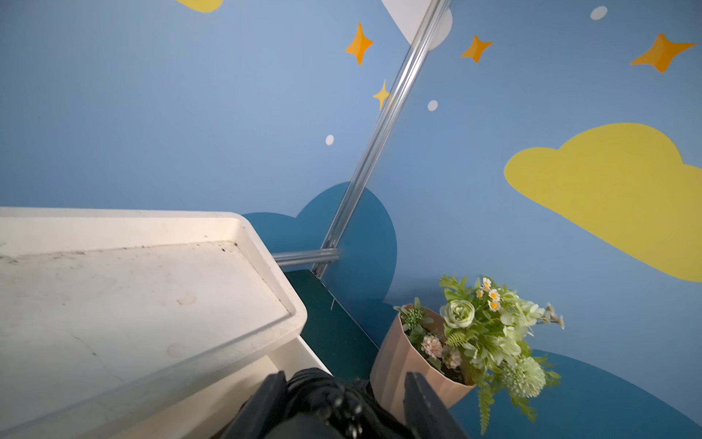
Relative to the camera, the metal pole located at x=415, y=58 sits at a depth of 0.592 m.
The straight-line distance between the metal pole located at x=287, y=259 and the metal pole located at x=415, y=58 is 0.580 m.
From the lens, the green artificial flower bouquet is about 0.430 m away.
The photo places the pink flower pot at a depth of 0.499 m.
